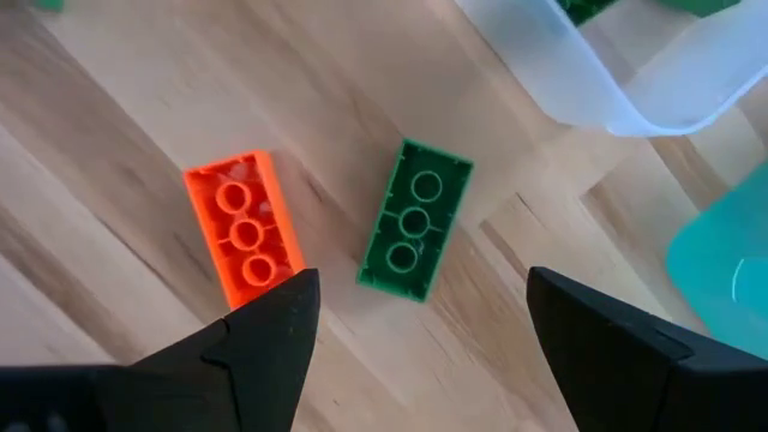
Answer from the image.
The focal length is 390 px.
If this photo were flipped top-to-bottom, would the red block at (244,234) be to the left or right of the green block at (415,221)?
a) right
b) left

b)

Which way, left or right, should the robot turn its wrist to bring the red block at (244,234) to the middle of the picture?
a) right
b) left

b)

